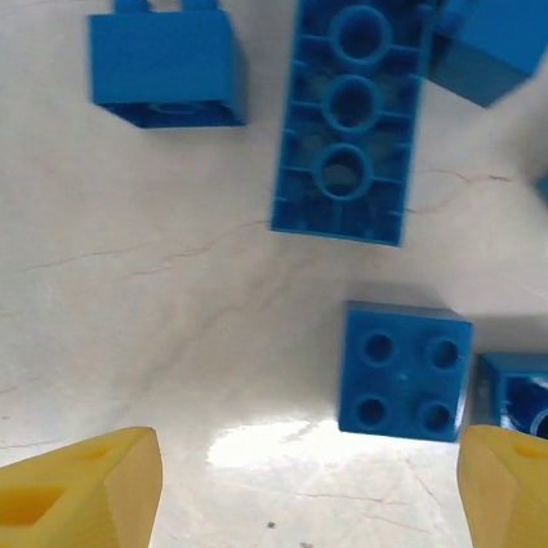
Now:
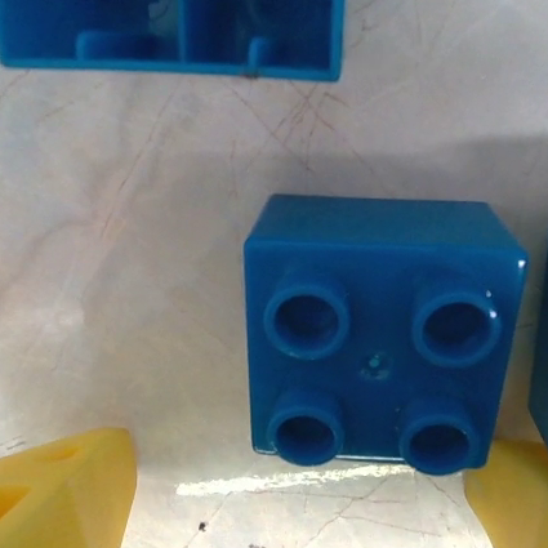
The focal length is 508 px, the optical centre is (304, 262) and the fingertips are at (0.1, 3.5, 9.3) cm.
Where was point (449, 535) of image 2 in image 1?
[436, 532]
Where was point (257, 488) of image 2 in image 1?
[313, 491]
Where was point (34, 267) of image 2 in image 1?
[205, 332]
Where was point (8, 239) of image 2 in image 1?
[195, 314]
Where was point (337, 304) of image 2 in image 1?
[393, 340]
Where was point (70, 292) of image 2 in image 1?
[223, 348]
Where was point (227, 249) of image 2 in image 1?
[319, 327]
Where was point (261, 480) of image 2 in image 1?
[317, 485]
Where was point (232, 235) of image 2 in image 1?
[321, 320]
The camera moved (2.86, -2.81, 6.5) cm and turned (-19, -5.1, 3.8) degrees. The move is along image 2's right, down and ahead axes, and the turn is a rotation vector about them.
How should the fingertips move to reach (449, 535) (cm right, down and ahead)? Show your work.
Match in image 1: (436, 532)
Lens distortion: small
Corrected for the turn = (436, 532) rotated by (19, 5.1, -3.8) degrees = (480, 337)
Shift in y = 337 − 535 = -198 px
Pixels from centre = 337 − 262 = 75 px
Depth = (focal length × move down − pixels from centre × move ahead) / shift = (508 × (-2.81) − 75 × 6.5) / (-198) = (-1427.48 − 487.5) / (-198) = -1914.98 / (-198) = 9.7 cm
Right of the camera = (x − centre x) × depth / focal length = (449 − 304) × 9.7 / 508 = 2.8 cm
Down from the camera = (y − centre y) × depth / focal length = (535 − 262) × 9.7 / 508 = 5.2 cm
Offset = (right, down, depth) − fingertips = (2.8, 5.2, 9.7) − (0.1, 3.5, 9.3) = (2.7, 1.7, 0.4) cm
Between the fingers? maybe
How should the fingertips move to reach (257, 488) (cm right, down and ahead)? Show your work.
Match in image 1: (313, 491)
Lens distortion: small
Corrected for the turn = (313, 491) rotated by (19, 5.1, -3.8) degrees = (365, 307)
Shift in y = 307 − 488 = -181 px
Pixels from centre = 307 − 262 = 45 px
Depth = (focal length × move down − pixels from centre × move ahead) / shift = (508 × (-2.81) − 45 × 6.5) / (-181) = (-1427.48 − 292.5) / (-181) = -1719.98 / (-181) = 9.5 cm
Right of the camera = (x − centre x) × depth / focal length = (257 − 304) × 9.5 / 508 = -0.9 cm
Down from the camera = (y − centre y) × depth / focal length = (488 − 262) × 9.5 / 508 = 4.2 cm
Offset = (right, down, depth) − fingertips = (-0.9, 4.2, 9.5) − (0.1, 3.5, 9.3) = (-1.0, 0.7, 0.2) cm
Between the fingers? yes
